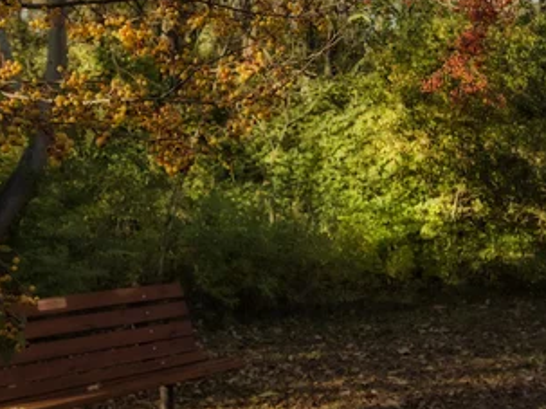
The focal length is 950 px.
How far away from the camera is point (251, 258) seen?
344 inches

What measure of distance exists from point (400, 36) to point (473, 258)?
8.94ft

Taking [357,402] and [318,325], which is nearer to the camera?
[357,402]

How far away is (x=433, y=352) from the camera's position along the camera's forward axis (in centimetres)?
769

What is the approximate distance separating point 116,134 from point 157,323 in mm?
2370

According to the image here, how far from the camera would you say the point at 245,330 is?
332 inches

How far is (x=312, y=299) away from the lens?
921 cm

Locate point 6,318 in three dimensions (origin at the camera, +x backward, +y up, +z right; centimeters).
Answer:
(-233, -28, -65)

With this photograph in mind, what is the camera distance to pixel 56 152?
9.00 feet

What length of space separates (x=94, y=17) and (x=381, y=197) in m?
6.89

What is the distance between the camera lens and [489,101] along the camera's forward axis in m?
10.1

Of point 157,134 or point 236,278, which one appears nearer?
point 157,134

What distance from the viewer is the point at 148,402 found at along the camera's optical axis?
239 inches

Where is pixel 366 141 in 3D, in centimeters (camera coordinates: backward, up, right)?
(-1078, 72, 107)

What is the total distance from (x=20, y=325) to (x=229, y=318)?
6.37 m

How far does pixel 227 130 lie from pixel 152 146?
0.71 metres

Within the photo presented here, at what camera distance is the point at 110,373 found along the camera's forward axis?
16.8 feet

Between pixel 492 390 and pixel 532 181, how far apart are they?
4.67 metres

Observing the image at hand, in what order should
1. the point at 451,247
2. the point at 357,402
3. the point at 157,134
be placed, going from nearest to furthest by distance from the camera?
the point at 157,134 < the point at 357,402 < the point at 451,247

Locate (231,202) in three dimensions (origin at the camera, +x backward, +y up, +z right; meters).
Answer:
(-9.33, 0.02, -0.41)

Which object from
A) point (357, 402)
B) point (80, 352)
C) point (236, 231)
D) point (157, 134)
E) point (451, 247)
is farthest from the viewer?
point (451, 247)

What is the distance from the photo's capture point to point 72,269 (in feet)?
23.6

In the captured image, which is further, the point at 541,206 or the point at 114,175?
the point at 541,206
